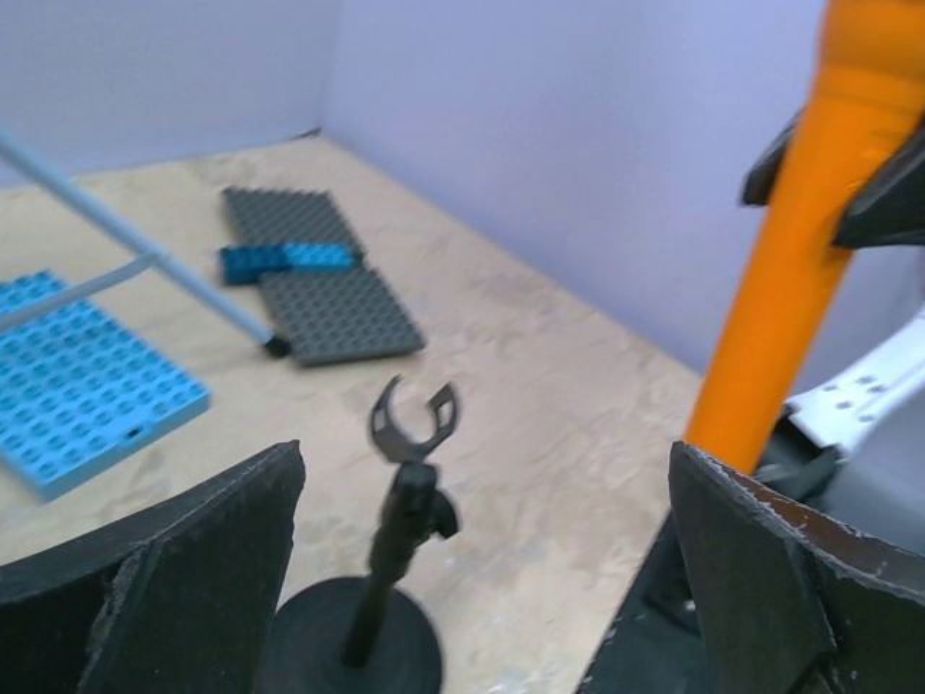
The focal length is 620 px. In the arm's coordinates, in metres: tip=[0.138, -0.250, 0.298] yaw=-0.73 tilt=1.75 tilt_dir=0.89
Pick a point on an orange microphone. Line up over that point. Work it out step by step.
Orange microphone: pixel (898, 44)
Where the gripper would land: below the picture
Error right in the picture ≈ 0.090 m
Error up in the picture ≈ 0.093 m
Picture right, in the arm's axes = (cos(yaw), sin(yaw)) = (cos(-0.73), sin(-0.73)) = (0.745, -0.667)
Picture up, in the arm's axes = (-sin(yaw), cos(yaw)) = (0.667, 0.745)
Move = error right × picture right + error up × picture up = 0.090 × (0.745, -0.667) + 0.093 × (0.667, 0.745) = (0.129, 0.009) m
Target = tip + move = (0.138, -0.250) + (0.129, 0.009) = (0.267, -0.241) m
Distance to move = √(0.129² + 0.009²) = 0.129 m
Lined up already (within 0.02 m)? 0.129 ≥ 0.02, so no
